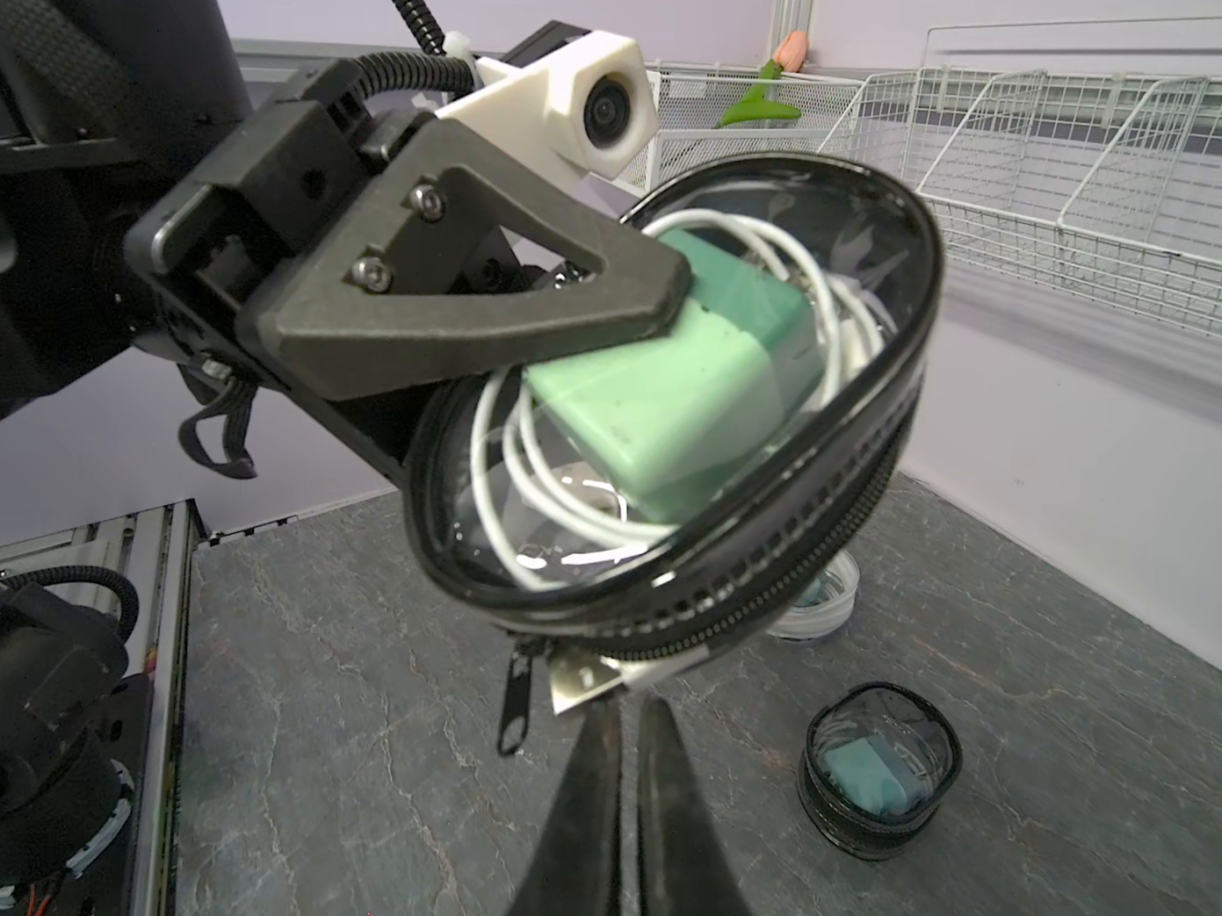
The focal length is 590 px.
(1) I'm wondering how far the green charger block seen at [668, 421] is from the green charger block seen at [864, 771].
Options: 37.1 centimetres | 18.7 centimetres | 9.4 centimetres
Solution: 37.1 centimetres
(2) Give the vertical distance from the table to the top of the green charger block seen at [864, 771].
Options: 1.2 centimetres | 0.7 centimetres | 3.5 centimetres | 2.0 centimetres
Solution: 3.5 centimetres
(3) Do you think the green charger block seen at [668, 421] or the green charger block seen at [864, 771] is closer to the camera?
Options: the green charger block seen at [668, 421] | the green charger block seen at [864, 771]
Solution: the green charger block seen at [668, 421]
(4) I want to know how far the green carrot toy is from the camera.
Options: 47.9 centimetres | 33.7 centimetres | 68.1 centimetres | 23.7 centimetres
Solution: 68.1 centimetres
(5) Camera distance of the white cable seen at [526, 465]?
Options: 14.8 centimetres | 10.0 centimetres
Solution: 10.0 centimetres
